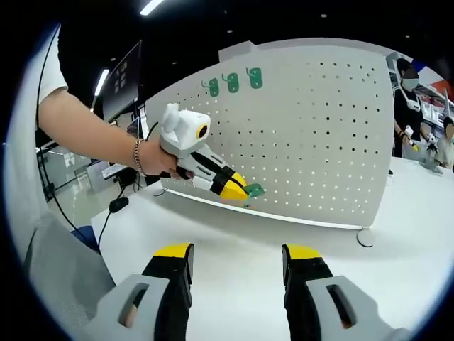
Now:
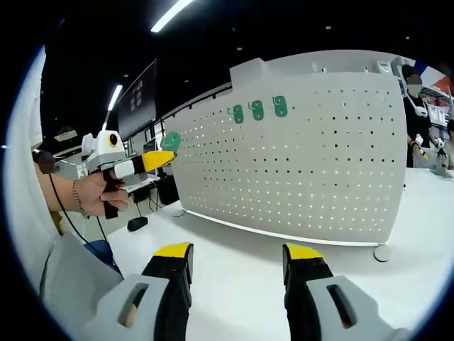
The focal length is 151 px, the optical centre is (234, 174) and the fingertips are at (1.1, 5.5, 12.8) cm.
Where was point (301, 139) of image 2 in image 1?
[278, 111]
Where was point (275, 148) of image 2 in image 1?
[250, 121]
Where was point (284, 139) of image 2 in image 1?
[260, 111]
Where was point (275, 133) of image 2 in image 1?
[251, 105]
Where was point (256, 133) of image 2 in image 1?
[231, 105]
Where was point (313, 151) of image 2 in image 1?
[290, 124]
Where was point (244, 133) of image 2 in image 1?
[219, 106]
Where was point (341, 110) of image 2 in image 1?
[321, 82]
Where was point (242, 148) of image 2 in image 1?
[217, 121]
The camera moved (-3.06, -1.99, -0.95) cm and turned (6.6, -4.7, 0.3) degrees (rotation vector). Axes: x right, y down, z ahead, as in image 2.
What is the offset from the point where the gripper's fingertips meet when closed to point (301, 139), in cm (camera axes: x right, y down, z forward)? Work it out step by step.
Same point in image 1: (278, 111)
Lens distortion: too large to triangulate
Estimated depth ~ 26.9 cm
Right of the camera ~ 13.1 cm
Down from the camera ~ -6.9 cm
From the fingertips = (right, down, depth) - fingertips = (13.1, -6.9, 26.9) - (1.1, 5.5, 12.8) = (12.0, -12.4, 14.1) cm
If I closed now, would that point be between the fingertips? no
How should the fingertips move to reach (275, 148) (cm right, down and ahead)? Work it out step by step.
Same point in image 1: (250, 121)
Lens distortion: too large to triangulate
Estimated depth ~ 30.7 cm
Right of the camera ~ 8.6 cm
Down from the camera ~ -5.4 cm
From the fingertips = (right, down, depth) - fingertips = (8.6, -5.4, 30.7) - (1.1, 5.5, 12.8) = (7.5, -10.9, 17.9) cm
If I closed now, would that point be between the fingertips? no
